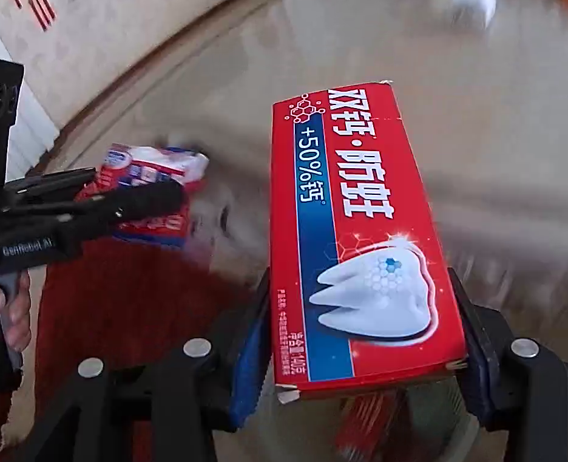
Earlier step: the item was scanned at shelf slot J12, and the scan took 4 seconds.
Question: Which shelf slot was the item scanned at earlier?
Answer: Shelf slot J12

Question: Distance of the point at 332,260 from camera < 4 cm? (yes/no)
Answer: no

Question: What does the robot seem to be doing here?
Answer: It seems to be picking up and moving packaged items with its grippers.

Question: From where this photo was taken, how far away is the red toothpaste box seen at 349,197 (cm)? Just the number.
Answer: 11.6

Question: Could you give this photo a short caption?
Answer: Two robot grippers handling red packages

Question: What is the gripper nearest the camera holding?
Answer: A red box with a tooth picture

